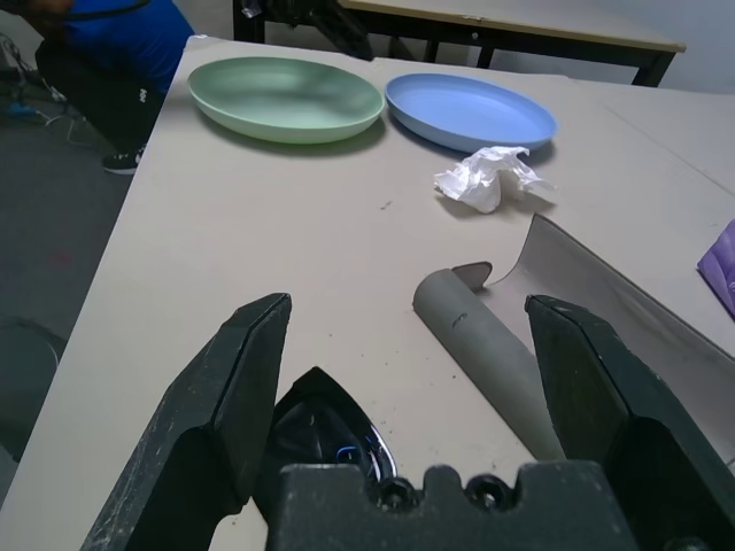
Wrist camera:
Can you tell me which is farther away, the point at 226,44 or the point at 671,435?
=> The point at 226,44
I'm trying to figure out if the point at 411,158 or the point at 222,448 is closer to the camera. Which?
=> The point at 222,448
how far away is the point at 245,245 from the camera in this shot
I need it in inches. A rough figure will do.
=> Approximately 11 inches
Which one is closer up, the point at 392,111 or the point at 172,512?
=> The point at 172,512
